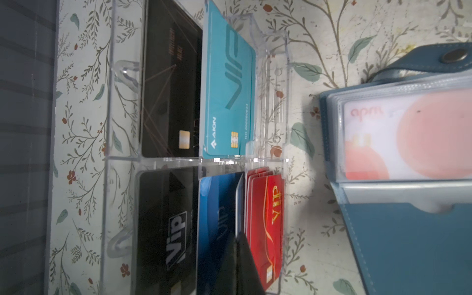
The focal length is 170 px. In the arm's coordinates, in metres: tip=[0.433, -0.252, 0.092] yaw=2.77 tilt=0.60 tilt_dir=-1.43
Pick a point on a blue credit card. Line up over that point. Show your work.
Blue credit card: pixel (240, 204)
Spot straight below the gripper: (244, 228)
Error right in the picture ≈ -0.003 m
Error up in the picture ≈ 0.015 m
Picture right, in the arm's axes = (cos(yaw), sin(yaw)) = (cos(2.77), sin(2.77)) = (-0.932, 0.363)
Picture up, in the arm's axes = (-sin(yaw), cos(yaw)) = (-0.363, -0.932)
Move = error right × picture right + error up × picture up = -0.003 × (-0.932, 0.363) + 0.015 × (-0.363, -0.932) = (-0.003, -0.015) m
Goal = tip + move = (0.433, -0.252) + (-0.003, -0.015) = (0.430, -0.267) m
Length of the move = √((-0.003)² + (-0.015)²) = 0.015 m
Lined up before moving (within 0.02 m)? 0.015 < 0.02, so yes
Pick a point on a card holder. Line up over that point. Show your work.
Card holder: pixel (408, 243)
Spot straight below the gripper: (244, 228)
Error right in the picture ≈ 0.096 m
Error up in the picture ≈ -0.001 m
Picture right, in the arm's axes = (cos(yaw), sin(yaw)) = (cos(2.77), sin(2.77)) = (-0.932, 0.363)
Picture up, in the arm's axes = (-sin(yaw), cos(yaw)) = (-0.363, -0.932)
Move = error right × picture right + error up × picture up = 0.096 × (-0.932, 0.363) + (-0.001) × (-0.363, -0.932) = (-0.089, 0.036) m
Goal = tip + move = (0.433, -0.252) + (-0.089, 0.036) = (0.344, -0.216) m
Length of the move = √((-0.089)² + 0.036²) = 0.096 m
Lined up before moving (within 0.02 m)? 0.096 ≥ 0.02, so no
